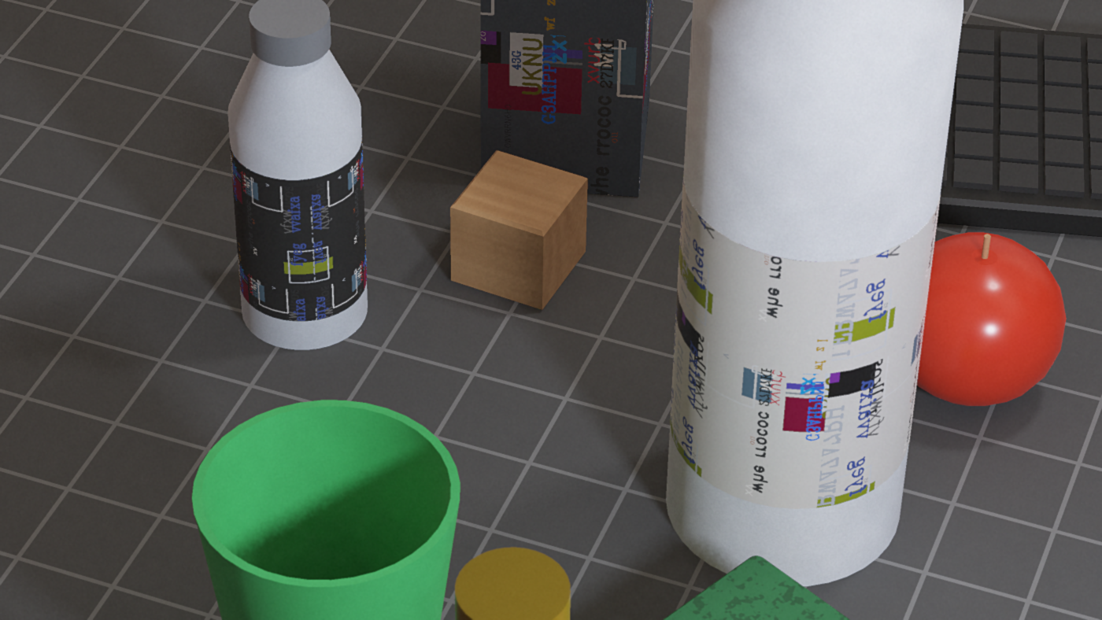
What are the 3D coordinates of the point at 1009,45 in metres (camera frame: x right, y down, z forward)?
(0.202, -0.117, 1.333)

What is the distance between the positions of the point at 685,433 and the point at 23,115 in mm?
380

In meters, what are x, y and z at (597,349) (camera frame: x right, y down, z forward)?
(0.018, 0.016, 1.202)

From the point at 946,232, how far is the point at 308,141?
288 millimetres

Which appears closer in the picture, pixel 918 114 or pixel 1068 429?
pixel 918 114

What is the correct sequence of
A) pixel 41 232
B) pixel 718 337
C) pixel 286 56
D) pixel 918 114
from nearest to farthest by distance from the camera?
pixel 918 114, pixel 718 337, pixel 286 56, pixel 41 232

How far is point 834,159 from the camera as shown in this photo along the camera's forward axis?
975 mm

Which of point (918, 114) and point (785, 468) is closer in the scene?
point (918, 114)

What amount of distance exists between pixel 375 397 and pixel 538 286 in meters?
0.083

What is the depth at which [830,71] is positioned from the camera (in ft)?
3.124

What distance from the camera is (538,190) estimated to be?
3.975ft

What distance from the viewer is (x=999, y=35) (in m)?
1.344

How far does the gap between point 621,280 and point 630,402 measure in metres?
0.074

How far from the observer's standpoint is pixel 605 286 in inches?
48.48

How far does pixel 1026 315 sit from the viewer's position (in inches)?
44.89

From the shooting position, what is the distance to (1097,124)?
4.232 feet

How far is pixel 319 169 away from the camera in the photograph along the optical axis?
3.749ft

